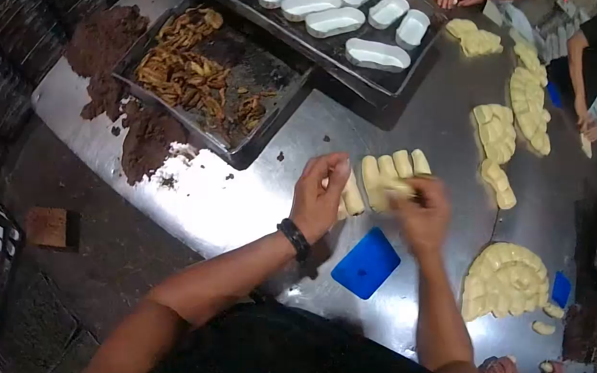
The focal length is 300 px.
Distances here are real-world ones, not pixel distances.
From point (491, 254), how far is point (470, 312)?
5.83 inches

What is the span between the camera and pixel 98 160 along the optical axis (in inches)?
20.13

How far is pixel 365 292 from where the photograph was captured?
526mm

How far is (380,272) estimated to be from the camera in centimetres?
53.5

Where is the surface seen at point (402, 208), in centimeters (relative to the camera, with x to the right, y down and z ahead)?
(14.1, 3.1, 38.1)

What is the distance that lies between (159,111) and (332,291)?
485 mm

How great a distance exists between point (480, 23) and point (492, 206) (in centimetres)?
61.1

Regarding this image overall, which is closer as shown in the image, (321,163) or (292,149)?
(321,163)

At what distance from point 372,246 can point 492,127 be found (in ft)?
1.516

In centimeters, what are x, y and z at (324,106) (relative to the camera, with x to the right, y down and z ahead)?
(5.6, -17.2, 61.8)

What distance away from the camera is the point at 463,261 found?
0.577m

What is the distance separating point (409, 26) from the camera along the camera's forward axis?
0.608 m

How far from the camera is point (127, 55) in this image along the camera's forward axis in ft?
1.722

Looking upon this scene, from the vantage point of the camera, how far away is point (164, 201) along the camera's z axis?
51.9 centimetres

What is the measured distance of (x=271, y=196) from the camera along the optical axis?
1.802 feet

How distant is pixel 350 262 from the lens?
0.539m

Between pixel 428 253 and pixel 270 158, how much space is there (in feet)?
1.120

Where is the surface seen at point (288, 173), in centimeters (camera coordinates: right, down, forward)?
(-2.0, -2.5, 56.5)

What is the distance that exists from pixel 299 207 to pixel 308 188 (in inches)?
1.07
